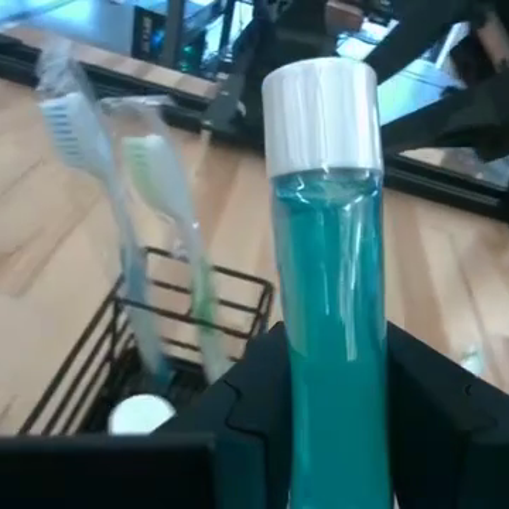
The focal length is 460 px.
the white cap at (321, 112) width, estimated: 2.2cm
Distance (the white cap at (321, 112), the toothbrush at (82, 146)): 11.2cm
the toothbrush at (82, 146) distance from viewpoint: 16.0cm
